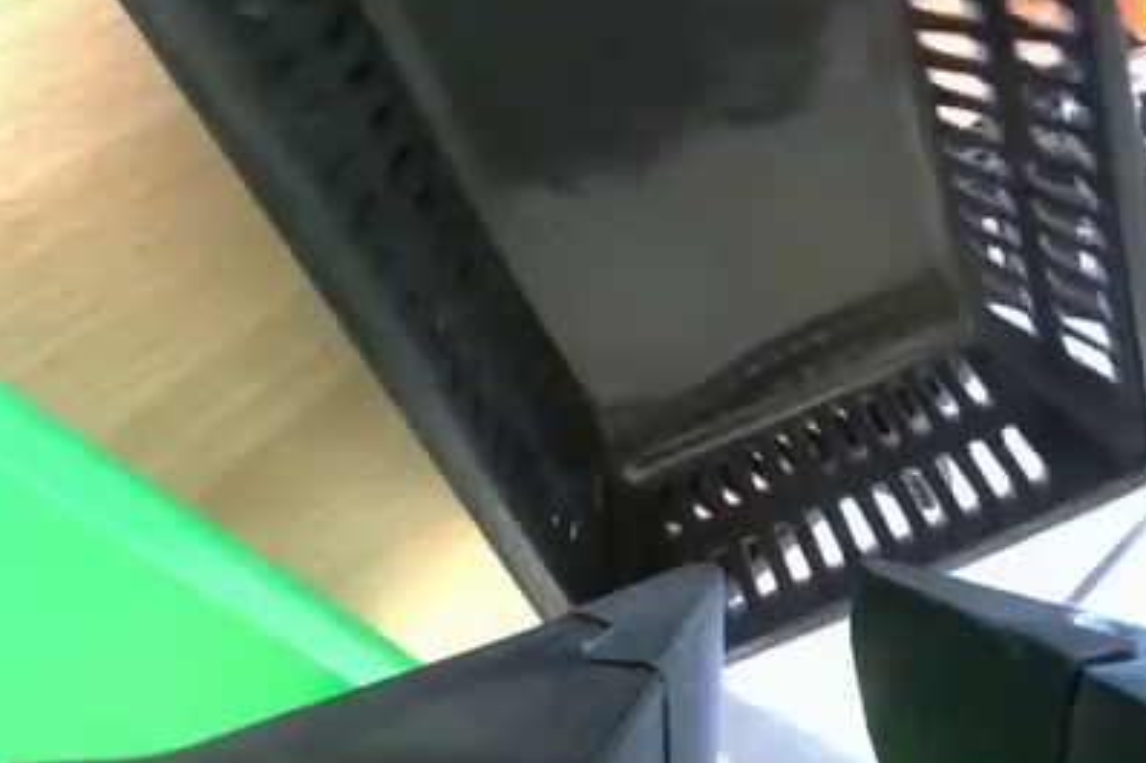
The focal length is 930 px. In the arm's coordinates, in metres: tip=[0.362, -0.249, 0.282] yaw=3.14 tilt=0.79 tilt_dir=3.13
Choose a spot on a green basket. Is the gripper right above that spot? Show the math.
Green basket: pixel (21, 617)
Spot straight below the gripper: (445, 457)
Offset right in the image: about -0.056 m
Offset up in the image: about -0.039 m
Image right, in the arm's axes = (cos(yaw), sin(yaw)) = (cos(3.14), sin(3.14)) = (-1.000, 0.002)
Image up, in the arm's axes = (-sin(yaw), cos(yaw)) = (-0.002, -1.000)
Move = offset right * image right + offset up * image up = -0.056 * (-1.000, 0.002) + (-0.039) * (-0.002, -1.000) = (0.056, 0.039) m
Goal = tip + move = (0.362, -0.249) + (0.056, 0.039) = (0.418, -0.210) m
Length of the move = sqrt(0.056^2 + 0.039^2) = 0.068 m
Lined up (within 0.02 m)? 0.068 >= 0.02, so no
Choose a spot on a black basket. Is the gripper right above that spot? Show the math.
Black basket: pixel (698, 177)
Spot straight below the gripper: (445, 457)
Offset right in the image: about 0.093 m
Offset up in the image: about 0.038 m
Image right, in the arm's axes = (cos(yaw), sin(yaw)) = (cos(3.14), sin(3.14)) = (-1.000, 0.002)
Image up, in the arm's axes = (-sin(yaw), cos(yaw)) = (-0.002, -1.000)
Move = offset right * image right + offset up * image up = 0.093 * (-1.000, 0.002) + 0.038 * (-0.002, -1.000) = (-0.093, -0.038) m
Goal = tip + move = (0.362, -0.249) + (-0.093, -0.038) = (0.269, -0.287) m
Length of the move = sqrt((-0.093)^2 + (-0.038)^2) = 0.100 m
Lined up (within 0.02 m)? 0.100 >= 0.02, so no
